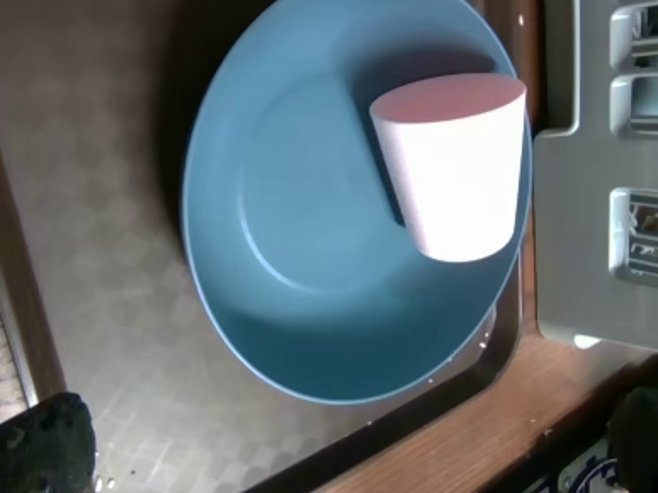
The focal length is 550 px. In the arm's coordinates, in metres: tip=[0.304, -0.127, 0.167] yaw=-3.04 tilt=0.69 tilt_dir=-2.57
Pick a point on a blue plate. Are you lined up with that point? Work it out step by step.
Blue plate: pixel (342, 315)
Going straight down, the gripper lands at: (103, 247)
Error right in the image ≈ 0.121 m
Error up in the image ≈ -0.052 m
Image right, in the arm's axes = (cos(yaw), sin(yaw)) = (cos(-3.04), sin(-3.04)) = (-0.995, -0.101)
Image up, in the arm's axes = (-sin(yaw), cos(yaw)) = (0.101, -0.995)
Move = error right * image right + error up * image up = 0.121 * (-0.995, -0.101) + (-0.052) * (0.101, -0.995) = (-0.126, 0.040) m
Target = tip + move = (0.304, -0.127) + (-0.126, 0.040) = (0.178, -0.087) m
Distance to move = sqrt((-0.126)^2 + 0.040^2) = 0.132 m
Lined up (within 0.02 m)? 0.132 >= 0.02, so no
